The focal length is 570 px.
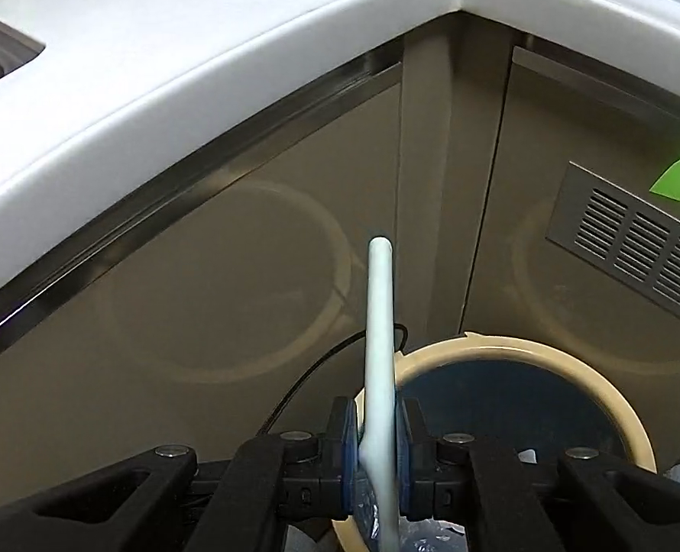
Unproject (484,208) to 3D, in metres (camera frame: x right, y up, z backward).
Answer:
(0.128, 0.061, -0.497)

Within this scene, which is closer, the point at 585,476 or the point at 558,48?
the point at 585,476

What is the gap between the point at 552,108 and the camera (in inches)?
15.16

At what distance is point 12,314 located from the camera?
0.755 feet

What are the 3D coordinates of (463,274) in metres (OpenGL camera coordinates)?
(0.125, 0.002, -0.574)

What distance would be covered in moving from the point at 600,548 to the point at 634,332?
437 millimetres

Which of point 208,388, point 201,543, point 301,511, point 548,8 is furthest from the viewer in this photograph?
point 208,388

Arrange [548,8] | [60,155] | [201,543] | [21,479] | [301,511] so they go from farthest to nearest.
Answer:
[548,8] > [21,479] > [60,155] > [301,511] > [201,543]

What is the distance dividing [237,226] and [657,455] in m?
0.481

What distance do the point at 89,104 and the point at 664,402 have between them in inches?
20.28

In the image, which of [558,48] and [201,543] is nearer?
[201,543]

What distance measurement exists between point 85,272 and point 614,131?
0.342 m

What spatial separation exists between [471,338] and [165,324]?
1.037ft

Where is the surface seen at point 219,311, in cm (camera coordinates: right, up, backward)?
(-7.5, -2.2, -35.4)

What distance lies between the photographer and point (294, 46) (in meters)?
0.275

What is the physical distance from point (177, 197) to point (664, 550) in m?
0.262

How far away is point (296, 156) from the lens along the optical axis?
13.18 inches

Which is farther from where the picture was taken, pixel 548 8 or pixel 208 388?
pixel 208 388

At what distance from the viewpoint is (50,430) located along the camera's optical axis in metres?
0.281

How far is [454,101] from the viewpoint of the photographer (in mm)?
446

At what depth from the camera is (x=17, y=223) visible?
0.665 feet

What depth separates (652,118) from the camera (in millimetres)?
329

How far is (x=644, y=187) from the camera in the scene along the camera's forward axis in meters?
0.365
